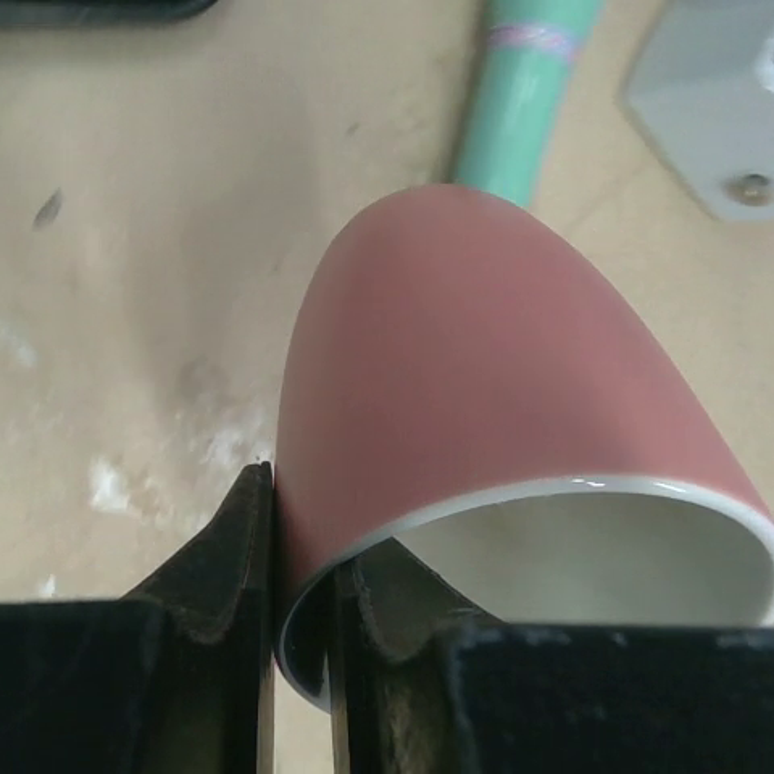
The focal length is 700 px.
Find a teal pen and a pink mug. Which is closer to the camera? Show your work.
Teal pen: pixel (508, 157), depth ≈ 28.2 cm
Pink mug: pixel (499, 436), depth ≈ 9.5 cm
Comparison: 9.5 < 28.2
Closer: pink mug
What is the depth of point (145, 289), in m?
0.274
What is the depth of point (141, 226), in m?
0.269
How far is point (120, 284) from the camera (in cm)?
27.1
